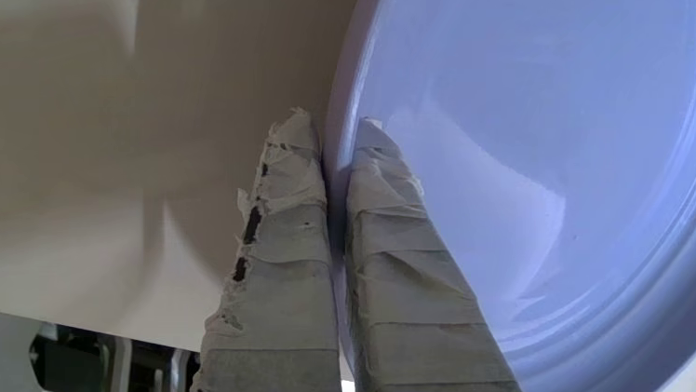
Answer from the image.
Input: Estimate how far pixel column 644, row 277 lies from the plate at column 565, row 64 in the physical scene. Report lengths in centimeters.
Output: 8.9 cm
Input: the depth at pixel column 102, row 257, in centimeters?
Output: 13.8 cm
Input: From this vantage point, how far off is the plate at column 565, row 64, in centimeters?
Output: 18.4 cm
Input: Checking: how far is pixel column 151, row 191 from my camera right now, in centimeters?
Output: 13.7 cm
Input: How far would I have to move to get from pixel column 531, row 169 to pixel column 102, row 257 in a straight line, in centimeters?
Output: 13.1 cm
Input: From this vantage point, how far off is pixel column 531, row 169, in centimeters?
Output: 19.6 cm
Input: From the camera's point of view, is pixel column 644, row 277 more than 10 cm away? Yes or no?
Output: yes
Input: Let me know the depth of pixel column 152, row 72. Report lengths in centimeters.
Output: 12.5 cm
